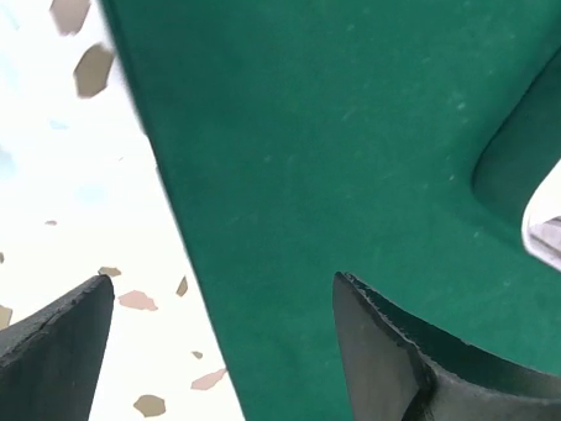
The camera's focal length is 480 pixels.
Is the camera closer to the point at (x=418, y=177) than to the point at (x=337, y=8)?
nope
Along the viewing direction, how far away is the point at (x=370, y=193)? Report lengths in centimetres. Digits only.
24.4
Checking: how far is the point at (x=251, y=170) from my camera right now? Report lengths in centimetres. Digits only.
21.3
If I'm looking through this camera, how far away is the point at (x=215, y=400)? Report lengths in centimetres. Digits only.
27.7
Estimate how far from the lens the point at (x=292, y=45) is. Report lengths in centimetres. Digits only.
19.2
